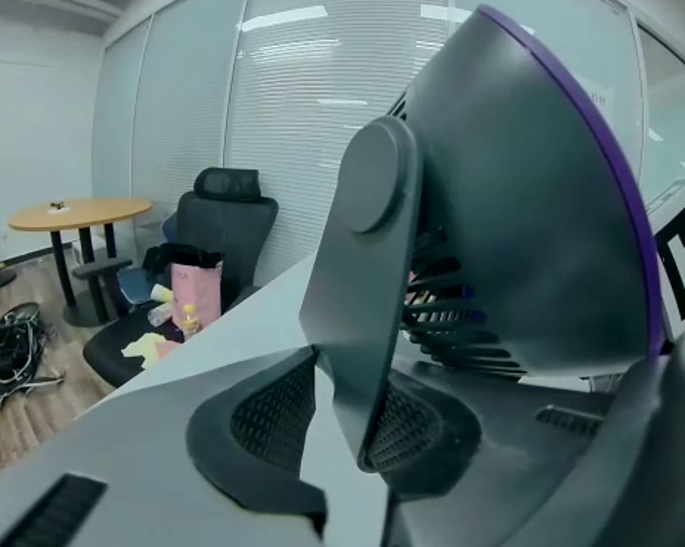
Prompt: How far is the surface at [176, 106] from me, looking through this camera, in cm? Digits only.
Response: 98.7

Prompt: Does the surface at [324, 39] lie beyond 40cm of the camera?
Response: yes

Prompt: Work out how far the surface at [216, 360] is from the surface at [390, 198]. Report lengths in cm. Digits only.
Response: 35.0

